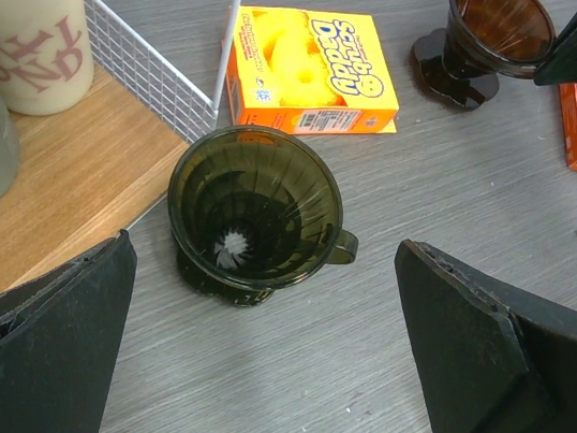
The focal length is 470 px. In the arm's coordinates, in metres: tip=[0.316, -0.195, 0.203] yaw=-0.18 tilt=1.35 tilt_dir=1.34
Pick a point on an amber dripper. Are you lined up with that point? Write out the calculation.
Amber dripper: pixel (509, 16)
Where the gripper would land if it went straight down: (203, 346)
Gap right in the picture: about 0.260 m
Gap up in the picture: about 0.300 m
Picture right, in the arm's axes = (cos(yaw), sin(yaw)) = (cos(-0.18), sin(-0.18)) = (0.984, -0.179)
Picture up, in the arm's axes = (-sin(yaw), cos(yaw)) = (0.179, 0.984)
Move = gap right * picture right + gap up * picture up = 0.260 * (0.984, -0.179) + 0.300 * (0.179, 0.984) = (0.310, 0.249) m
Goal = tip + move = (0.316, -0.195) + (0.310, 0.249) = (0.626, 0.054) m
Distance to move = sqrt(0.310^2 + 0.249^2) = 0.398 m
Lined up (within 0.02 m)? 0.398 >= 0.02, so no
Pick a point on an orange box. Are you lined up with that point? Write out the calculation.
Orange box: pixel (307, 72)
Where the gripper would land if it went straight down: (203, 346)
Gap right in the picture: about 0.064 m
Gap up in the picture: about 0.213 m
Picture right, in the arm's axes = (cos(yaw), sin(yaw)) = (cos(-0.18), sin(-0.18)) = (0.984, -0.179)
Picture up, in the arm's axes = (-sin(yaw), cos(yaw)) = (0.179, 0.984)
Move = gap right * picture right + gap up * picture up = 0.064 * (0.984, -0.179) + 0.213 * (0.179, 0.984) = (0.101, 0.198) m
Goal = tip + move = (0.316, -0.195) + (0.101, 0.198) = (0.417, 0.003) m
Distance to move = sqrt(0.101^2 + 0.198^2) = 0.222 m
Lined up (within 0.02 m)? 0.222 >= 0.02, so no
